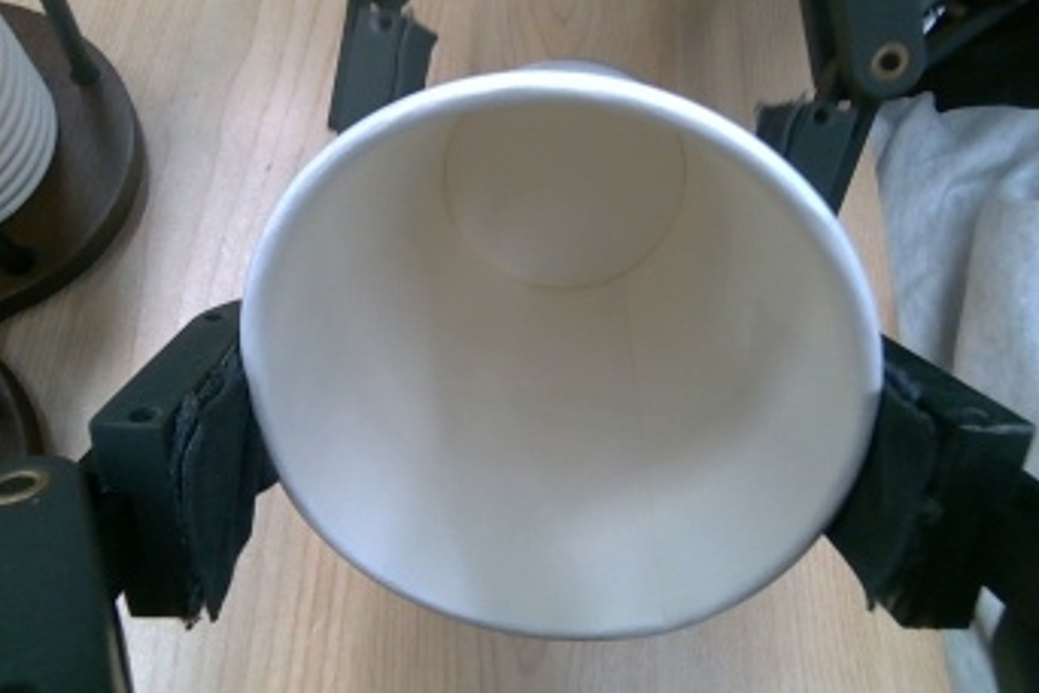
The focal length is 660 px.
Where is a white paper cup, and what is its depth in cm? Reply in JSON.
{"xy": [560, 338], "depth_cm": 13.3}
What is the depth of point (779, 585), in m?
0.192
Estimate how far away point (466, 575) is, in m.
0.088
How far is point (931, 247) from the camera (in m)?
0.257
